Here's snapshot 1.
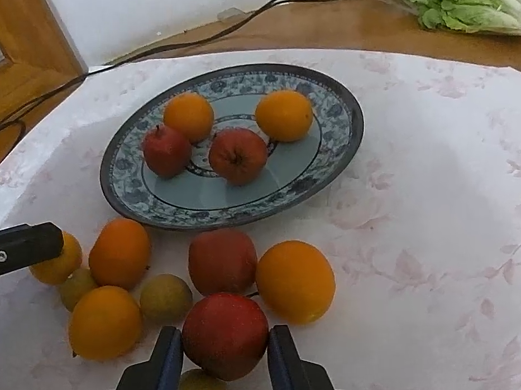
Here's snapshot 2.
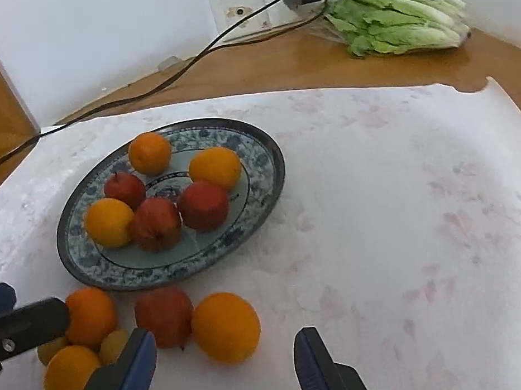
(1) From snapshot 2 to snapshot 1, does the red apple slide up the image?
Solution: no
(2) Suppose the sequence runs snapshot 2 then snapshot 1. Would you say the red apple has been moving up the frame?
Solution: no
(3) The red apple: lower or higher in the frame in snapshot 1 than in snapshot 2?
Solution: lower
